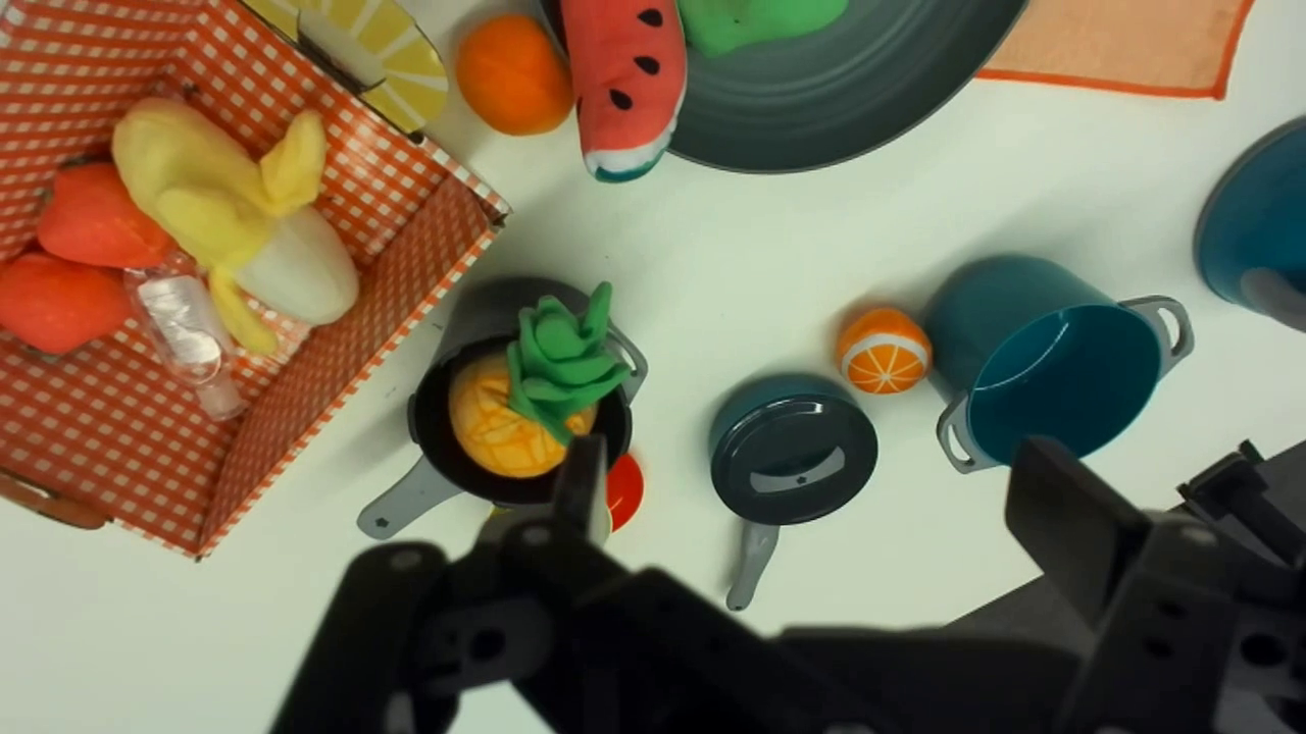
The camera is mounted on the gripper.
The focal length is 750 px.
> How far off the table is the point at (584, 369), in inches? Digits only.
4.5
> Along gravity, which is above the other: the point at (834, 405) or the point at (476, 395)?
point at (476, 395)
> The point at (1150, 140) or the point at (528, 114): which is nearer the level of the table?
point at (1150, 140)
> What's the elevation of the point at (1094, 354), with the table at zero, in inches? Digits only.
1.8
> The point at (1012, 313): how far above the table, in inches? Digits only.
2.5
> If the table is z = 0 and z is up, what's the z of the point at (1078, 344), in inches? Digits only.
1.3
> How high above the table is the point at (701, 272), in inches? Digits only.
0.0
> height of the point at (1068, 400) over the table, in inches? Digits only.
2.0
